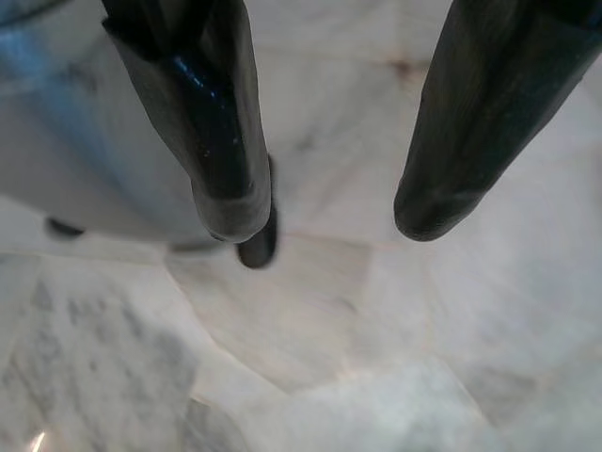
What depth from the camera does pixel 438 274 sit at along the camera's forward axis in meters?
0.583

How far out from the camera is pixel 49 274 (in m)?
0.610

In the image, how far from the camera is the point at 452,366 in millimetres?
571

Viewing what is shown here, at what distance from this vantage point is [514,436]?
560mm

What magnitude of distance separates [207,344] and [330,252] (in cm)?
24.5

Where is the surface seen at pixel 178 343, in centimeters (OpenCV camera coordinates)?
(-20.0, 18.2, 59.2)

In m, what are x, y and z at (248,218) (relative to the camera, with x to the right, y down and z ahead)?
(-0.013, -0.003, 0.086)

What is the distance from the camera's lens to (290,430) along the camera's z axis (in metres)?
0.575

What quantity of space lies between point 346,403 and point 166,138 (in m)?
0.594

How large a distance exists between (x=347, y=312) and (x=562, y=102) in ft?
1.795

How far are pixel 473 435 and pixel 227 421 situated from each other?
1.255 feet

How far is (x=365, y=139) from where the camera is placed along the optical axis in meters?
0.596

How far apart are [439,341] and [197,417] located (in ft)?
1.315

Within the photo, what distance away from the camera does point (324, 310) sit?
1.922 ft

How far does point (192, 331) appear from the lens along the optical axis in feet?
1.944

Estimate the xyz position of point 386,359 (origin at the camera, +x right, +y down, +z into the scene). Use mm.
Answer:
(130, 202, 576)

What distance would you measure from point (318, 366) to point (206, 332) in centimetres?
18.6

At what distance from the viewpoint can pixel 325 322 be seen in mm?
585
